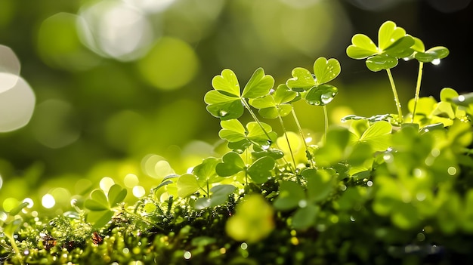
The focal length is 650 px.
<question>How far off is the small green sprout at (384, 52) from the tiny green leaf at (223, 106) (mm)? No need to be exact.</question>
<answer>Approx. 68 millimetres.</answer>
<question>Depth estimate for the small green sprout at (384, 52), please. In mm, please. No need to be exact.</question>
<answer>Approx. 261 millimetres.</answer>
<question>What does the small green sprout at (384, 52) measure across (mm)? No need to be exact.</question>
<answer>Approx. 26 millimetres.</answer>
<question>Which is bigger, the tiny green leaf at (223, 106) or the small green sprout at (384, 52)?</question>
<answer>The small green sprout.</answer>
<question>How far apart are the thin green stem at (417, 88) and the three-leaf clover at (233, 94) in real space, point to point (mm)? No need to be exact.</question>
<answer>Approx. 78 millimetres.</answer>
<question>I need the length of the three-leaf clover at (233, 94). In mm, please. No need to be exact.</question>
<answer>Approx. 28 millimetres.</answer>
